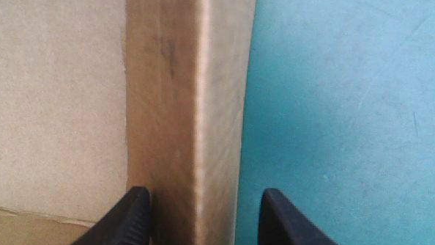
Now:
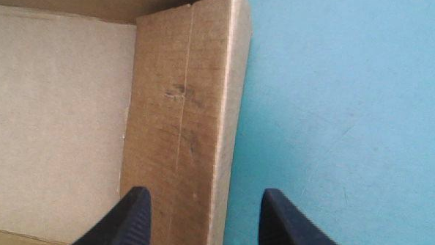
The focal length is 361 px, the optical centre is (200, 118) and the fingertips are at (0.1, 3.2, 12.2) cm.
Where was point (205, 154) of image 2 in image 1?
[184, 78]
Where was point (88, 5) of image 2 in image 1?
out of view
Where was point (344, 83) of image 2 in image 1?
out of view
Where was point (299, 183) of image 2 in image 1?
[345, 111]
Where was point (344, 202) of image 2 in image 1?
[414, 133]
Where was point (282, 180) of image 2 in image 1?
[318, 109]
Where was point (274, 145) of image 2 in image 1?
[304, 60]
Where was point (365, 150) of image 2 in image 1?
out of view
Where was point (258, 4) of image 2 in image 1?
out of view
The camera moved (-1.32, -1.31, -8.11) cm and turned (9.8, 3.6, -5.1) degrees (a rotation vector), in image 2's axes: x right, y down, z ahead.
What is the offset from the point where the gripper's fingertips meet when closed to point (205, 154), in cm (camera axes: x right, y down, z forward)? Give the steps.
Match in image 1: (184, 78)
Lens distortion: small
Without the rotation = (184, 78) rotated by (-9.8, -3.6, 5.1) degrees = (162, 138)
Shift in x = 162 − 205 = -43 px
Pixels from centre = 162 − 200 = -38 px
Depth = (focal length × move right − pixels from centre × move ahead) ÷ shift = (361 × (-1.32) − (-38) × (-8.11)) ÷ (-43) = (-476.52 − 308.18) ÷ (-43) = -784.7 ÷ (-43) = 18.2 cm
Right of the camera = (x − centre x) × depth ÷ focal length = (205 − 200) × 18.2 ÷ 361 = 0.3 cm
Down from the camera = (y − centre y) × depth ÷ focal length = (154 − 118) × 18.2 ÷ 361 = 1.8 cm
From the fingertips = (right, down, depth) − fingertips = (0.3, 1.8, 18.2) − (0.1, 3.2, 12.2) = (0.2, -1.4, 6.0) cm
Would the fingertips close on that exact spot? no
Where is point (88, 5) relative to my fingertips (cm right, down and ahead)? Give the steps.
Match in image 1: out of view, so can't triangulate
Depth by eye ≈ 24.8 cm
Right of the camera = (x − centre x) × depth ÷ focal length = (88 − 200) × 24.8 ÷ 361 = -7.7 cm
Down from the camera = (y − centre y) × depth ÷ focal length = (5 − 118) × 24.8 ÷ 361 = -7.8 cm
From the fingertips = (right, down, depth) − fingertips = (-7.7, -7.8, 24.8) − (0.1, 3.2, 12.2) = (-7.8, -11.0, 12.6) cm
Would the fingertips close on that exact spot? no
